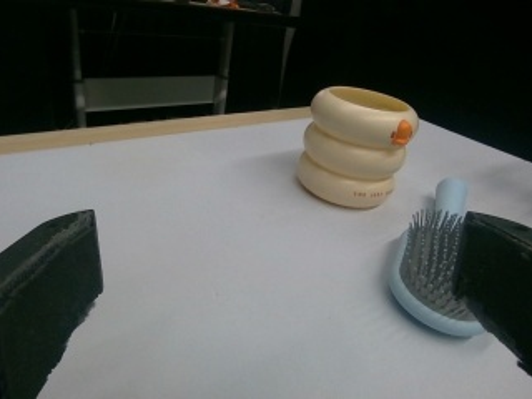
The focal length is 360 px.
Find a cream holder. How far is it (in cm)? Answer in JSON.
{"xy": [356, 148], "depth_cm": 32.7}
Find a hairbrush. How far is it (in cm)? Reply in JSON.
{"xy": [428, 275], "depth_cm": 24.5}
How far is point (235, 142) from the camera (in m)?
0.466
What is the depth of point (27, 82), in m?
1.222
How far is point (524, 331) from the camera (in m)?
0.071
